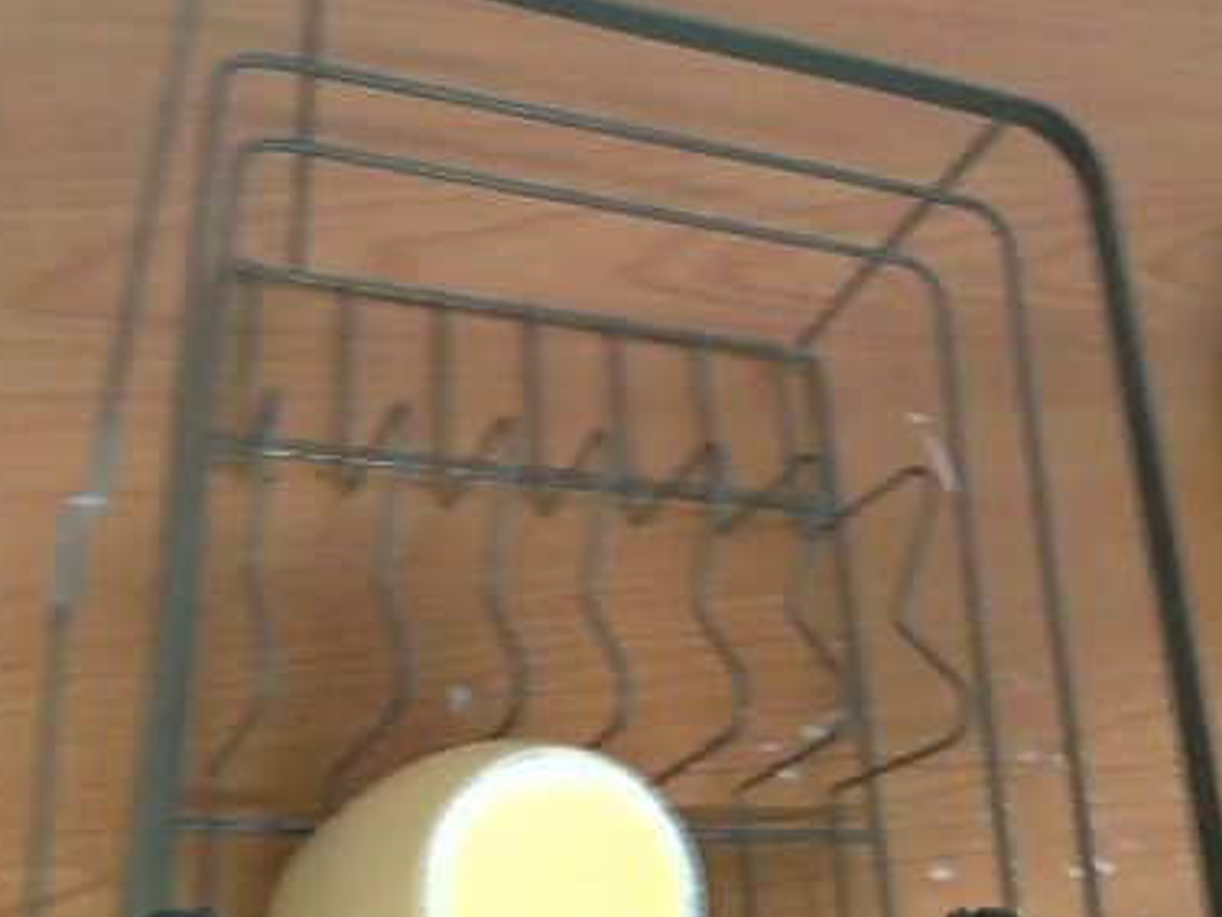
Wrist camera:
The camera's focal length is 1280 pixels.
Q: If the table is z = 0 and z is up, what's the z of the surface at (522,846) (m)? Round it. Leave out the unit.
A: 0.12
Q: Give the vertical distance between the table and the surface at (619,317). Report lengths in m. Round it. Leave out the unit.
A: 0.00
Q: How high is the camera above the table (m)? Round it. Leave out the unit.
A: 0.35
